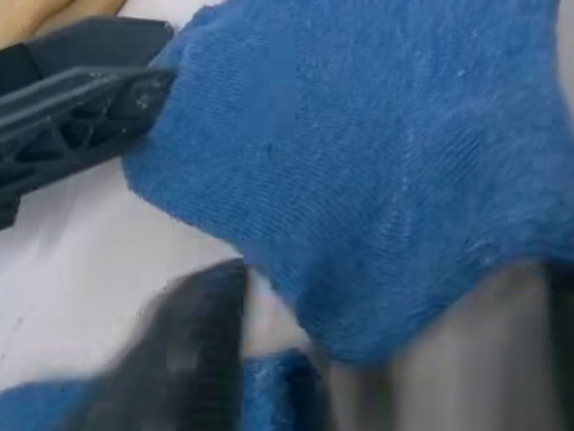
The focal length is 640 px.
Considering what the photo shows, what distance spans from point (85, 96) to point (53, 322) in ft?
0.22

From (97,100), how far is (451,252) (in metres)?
0.12

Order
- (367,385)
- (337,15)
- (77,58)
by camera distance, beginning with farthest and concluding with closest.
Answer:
(77,58)
(337,15)
(367,385)

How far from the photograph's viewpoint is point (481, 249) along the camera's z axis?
98 mm

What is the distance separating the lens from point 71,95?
17.7 centimetres

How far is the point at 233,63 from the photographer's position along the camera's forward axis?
170mm

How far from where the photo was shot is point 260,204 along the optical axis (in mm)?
140

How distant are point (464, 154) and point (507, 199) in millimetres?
14

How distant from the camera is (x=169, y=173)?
6.98 inches

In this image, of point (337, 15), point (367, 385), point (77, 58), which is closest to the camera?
point (367, 385)

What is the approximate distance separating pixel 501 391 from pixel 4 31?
0.28m

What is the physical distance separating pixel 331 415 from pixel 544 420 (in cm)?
3.7

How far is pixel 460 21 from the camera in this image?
0.13 meters

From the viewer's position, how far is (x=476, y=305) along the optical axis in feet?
0.33

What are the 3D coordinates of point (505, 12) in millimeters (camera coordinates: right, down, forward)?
(43, -40, 122)

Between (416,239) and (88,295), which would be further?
(88,295)

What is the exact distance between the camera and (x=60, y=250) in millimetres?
209

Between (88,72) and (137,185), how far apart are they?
0.111ft

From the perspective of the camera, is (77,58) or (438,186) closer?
(438,186)

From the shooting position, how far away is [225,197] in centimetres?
15.2

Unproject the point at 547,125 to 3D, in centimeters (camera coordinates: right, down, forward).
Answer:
(4.3, -1.5, 10.1)

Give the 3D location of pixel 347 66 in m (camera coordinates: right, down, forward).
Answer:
(0.014, -0.034, 0.144)

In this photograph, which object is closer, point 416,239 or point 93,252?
point 416,239
